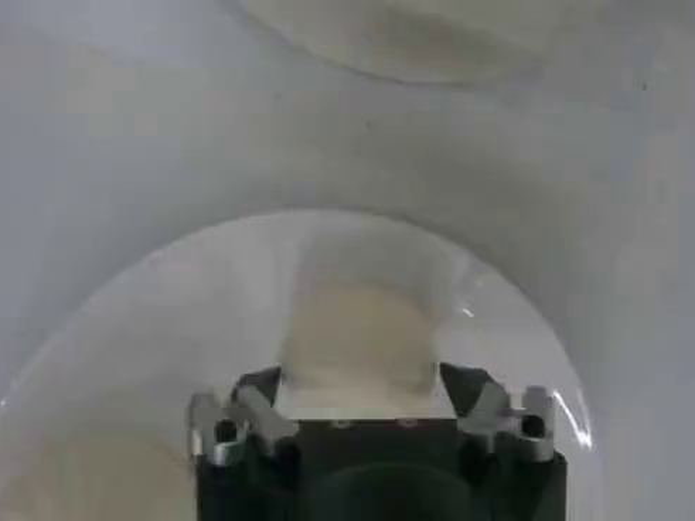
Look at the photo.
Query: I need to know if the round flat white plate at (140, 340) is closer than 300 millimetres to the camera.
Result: yes
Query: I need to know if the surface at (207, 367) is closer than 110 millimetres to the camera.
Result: no
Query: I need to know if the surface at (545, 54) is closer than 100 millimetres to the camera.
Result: no
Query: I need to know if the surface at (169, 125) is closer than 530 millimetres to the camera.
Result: yes
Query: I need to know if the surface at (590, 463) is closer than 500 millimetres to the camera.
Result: yes
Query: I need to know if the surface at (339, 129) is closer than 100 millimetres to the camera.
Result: no
